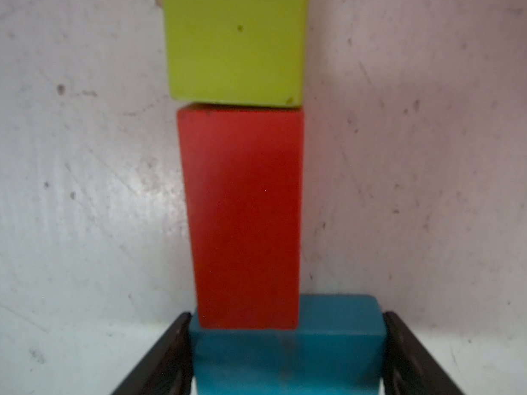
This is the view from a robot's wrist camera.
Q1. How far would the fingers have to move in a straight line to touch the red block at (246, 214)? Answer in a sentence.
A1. Measured at the fingertips, my distance to the red block at (246, 214) is 45 mm.

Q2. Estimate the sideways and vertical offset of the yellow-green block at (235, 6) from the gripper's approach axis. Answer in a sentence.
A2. To center the yellow-green block at (235, 6) on the tool axis, the gripper moves 13 mm left and 89 mm up.

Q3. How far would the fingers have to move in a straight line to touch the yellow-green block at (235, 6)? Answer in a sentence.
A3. Measured at the fingertips, my distance to the yellow-green block at (235, 6) is 90 mm.

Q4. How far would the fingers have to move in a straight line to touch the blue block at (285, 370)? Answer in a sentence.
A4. Measured at the fingertips, my distance to the blue block at (285, 370) is 11 mm.

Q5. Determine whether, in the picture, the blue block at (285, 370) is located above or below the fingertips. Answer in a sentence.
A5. The blue block at (285, 370) appears below the fingertips in the picture.

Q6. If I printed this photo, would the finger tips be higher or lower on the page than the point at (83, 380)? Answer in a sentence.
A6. The finger tips are higher in the photo.

